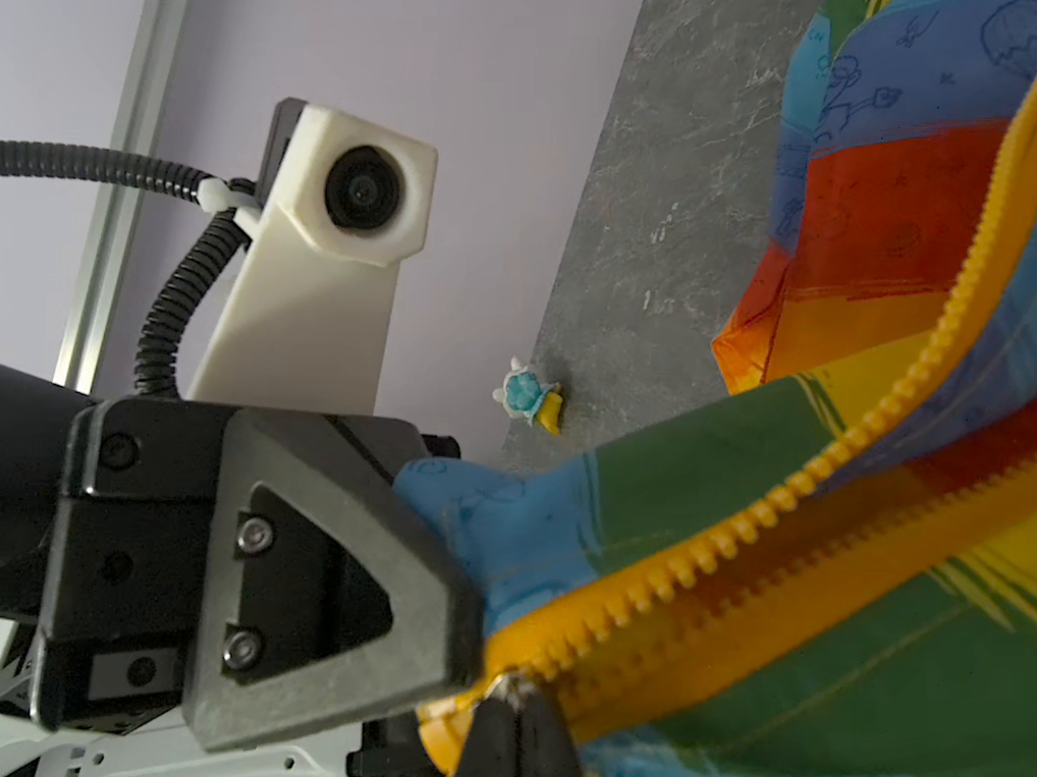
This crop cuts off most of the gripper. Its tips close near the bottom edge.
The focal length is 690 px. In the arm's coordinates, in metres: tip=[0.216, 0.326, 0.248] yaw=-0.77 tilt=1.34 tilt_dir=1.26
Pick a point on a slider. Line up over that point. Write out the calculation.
Slider: at (507, 685)
Spot straight below the gripper: (600, 741)
Error right in the image ≈ 0.006 m, after correcting for the viewing angle (in raw pixels, the point is left of the landing spot)
Error up in the image ≈ 0.005 m
Image right, in the arm's axes = (cos(yaw), sin(yaw)) = (cos(-0.77), sin(-0.77)) = (0.718, -0.696)
Image up, in the arm's axes = (-sin(yaw), cos(yaw)) = (0.696, 0.718)
Move = error right × image right + error up × image up = 0.006 × (0.718, -0.696) + 0.005 × (0.696, 0.718) = (0.008, -0.001) m
New position = tip + move = (0.216, 0.326) + (0.008, -0.001) = (0.224, 0.325) m
Length of the move = √(0.008² + (-0.001)²) = 0.008 m
Lined up to begin with (within 0.02 m)? 0.008 < 0.02, so yes
